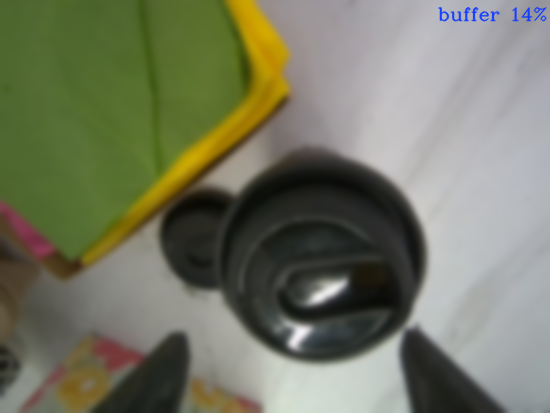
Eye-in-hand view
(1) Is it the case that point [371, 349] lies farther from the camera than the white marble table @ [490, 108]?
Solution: no
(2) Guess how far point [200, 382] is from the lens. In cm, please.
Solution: about 31.2cm
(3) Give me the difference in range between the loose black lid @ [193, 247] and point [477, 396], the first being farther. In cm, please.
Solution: about 16.7cm
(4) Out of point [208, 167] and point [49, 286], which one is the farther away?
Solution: point [49, 286]
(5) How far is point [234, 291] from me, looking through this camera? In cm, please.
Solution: about 10.8cm
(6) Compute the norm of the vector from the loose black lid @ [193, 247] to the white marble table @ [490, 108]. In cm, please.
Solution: about 24.9cm
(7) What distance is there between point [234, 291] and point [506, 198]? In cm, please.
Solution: about 22.3cm
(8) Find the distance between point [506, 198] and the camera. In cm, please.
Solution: about 19.8cm
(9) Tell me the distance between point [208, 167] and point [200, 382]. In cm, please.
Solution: about 25.2cm
